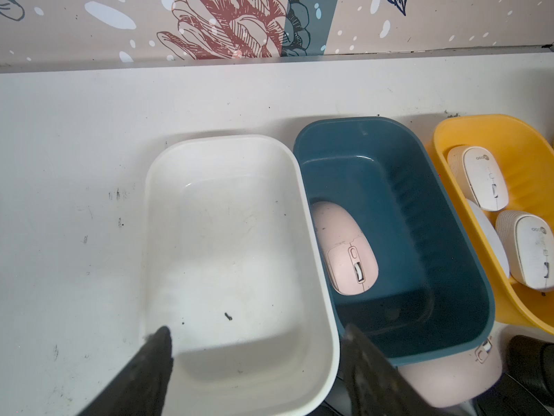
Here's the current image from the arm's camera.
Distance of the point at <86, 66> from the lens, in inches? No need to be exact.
14 in
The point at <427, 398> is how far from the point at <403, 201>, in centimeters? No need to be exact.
20 cm
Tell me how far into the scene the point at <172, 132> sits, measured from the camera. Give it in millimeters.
328 mm
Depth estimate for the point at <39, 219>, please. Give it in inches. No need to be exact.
10 in
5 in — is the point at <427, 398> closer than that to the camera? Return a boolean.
False
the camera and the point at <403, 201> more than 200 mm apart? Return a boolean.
True
